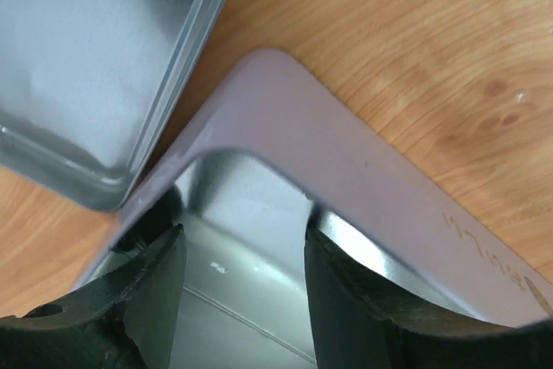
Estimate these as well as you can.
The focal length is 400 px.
Does the tin lid at pixel (x=33, y=60) lie on the left-hand or right-hand side of the gripper? Answer in a sentence. That's left.
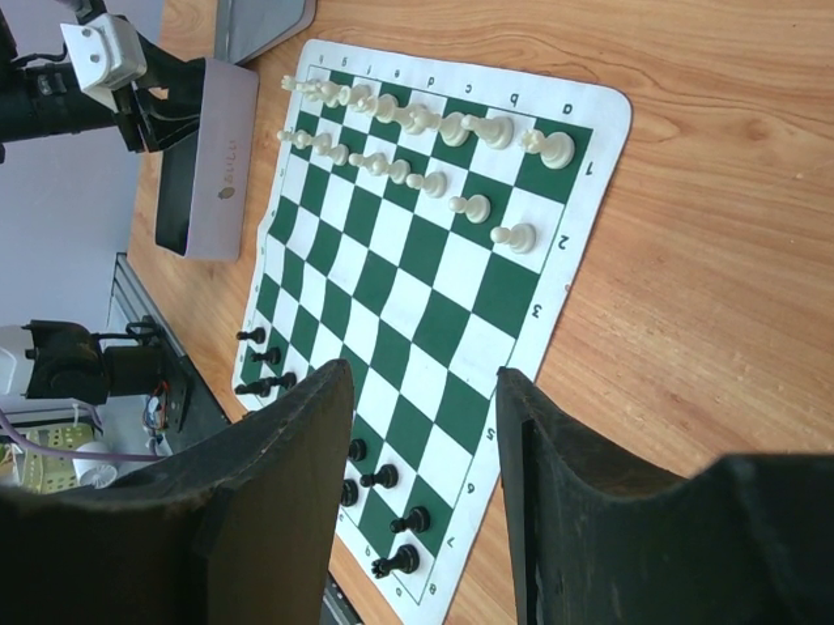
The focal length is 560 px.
Does the board at pixel (x=390, y=290) lie on the left-hand or right-hand side of the gripper? Answer in a sentence. That's left.
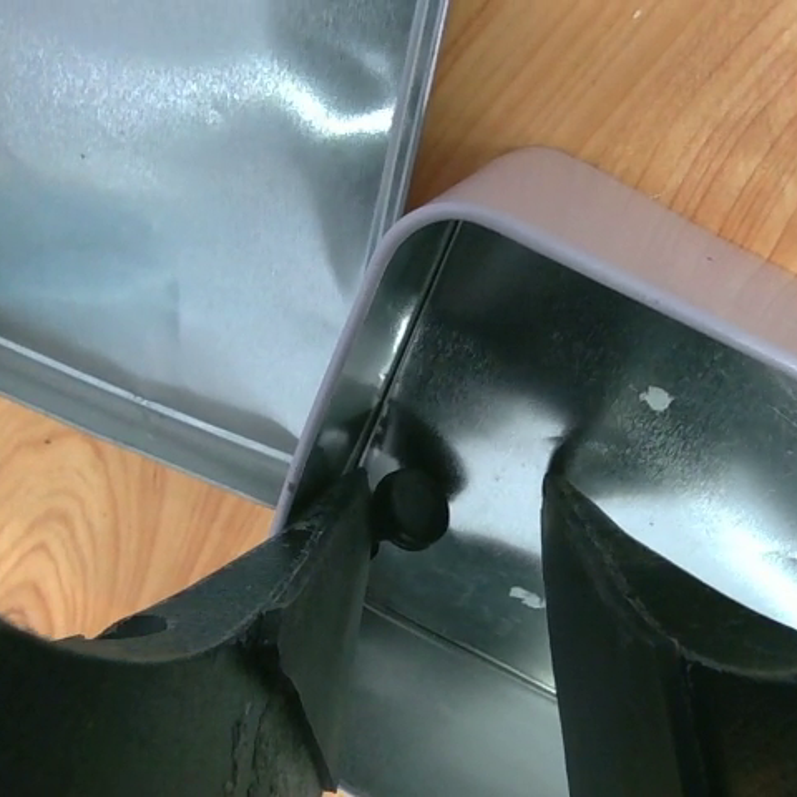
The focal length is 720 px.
Does the tin tray at pixel (x=130, y=166) lie on the left-hand or right-hand side of the gripper? Answer in a sentence. That's left.
